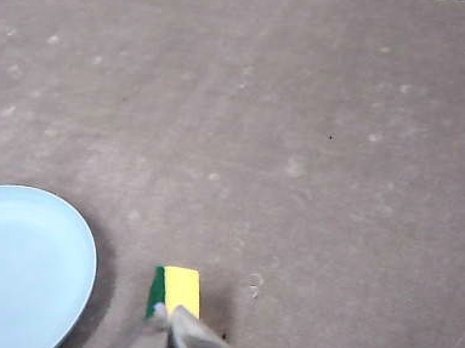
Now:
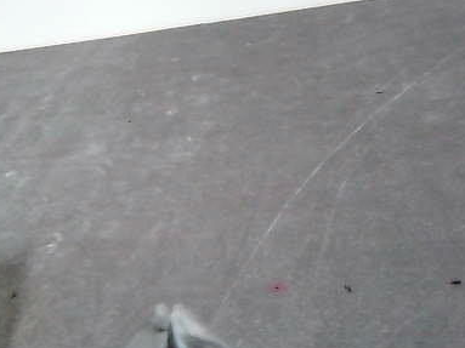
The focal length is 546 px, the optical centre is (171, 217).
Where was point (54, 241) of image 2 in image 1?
[256, 284]
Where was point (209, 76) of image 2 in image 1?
[420, 94]
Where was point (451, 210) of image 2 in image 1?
out of view
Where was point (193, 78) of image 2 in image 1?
[402, 89]
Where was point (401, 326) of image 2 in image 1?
out of view
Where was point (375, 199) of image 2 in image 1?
out of view
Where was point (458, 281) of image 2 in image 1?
out of view
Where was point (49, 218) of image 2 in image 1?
[251, 252]
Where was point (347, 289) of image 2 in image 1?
out of view
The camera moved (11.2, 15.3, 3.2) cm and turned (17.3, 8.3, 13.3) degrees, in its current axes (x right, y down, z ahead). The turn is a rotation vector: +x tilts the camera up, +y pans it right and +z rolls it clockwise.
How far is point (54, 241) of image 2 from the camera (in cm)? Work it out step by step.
Match in image 1: (256, 284)
Lens distortion: small
Corrected for the turn = (256, 284) rotated by (-17.3, -8.3, -13.3) degrees = (214, 445)
Disparity in y = 445 - 241 = 204 px
Pixels from centre = 445 - 217 = 228 px
Depth = (focal length × move down - pixels from centre × move ahead) / disparity = (546 × 15.3 - 228 × 3.2) / 204 = (8353.8 - 729.6) / 204 = 7624.2 / 204 = 37.4 cm
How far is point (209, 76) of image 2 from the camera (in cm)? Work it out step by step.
Match in image 1: (420, 94)
Lens distortion: small
Corrected for the turn = (420, 94) rotated by (-17.3, -8.3, -13.3) degrees = (310, 221)
Disparity in y = 221 - 76 = 145 px
Pixels from centre = 221 - 217 = 4 px
Depth = (focal length × move down - pixels from centre × move ahead) / disparity = (546 × 15.3 - 4 × 3.2) / 145 = (8353.8 - 12.8) / 145 = 8341 / 145 = 57.5 cm
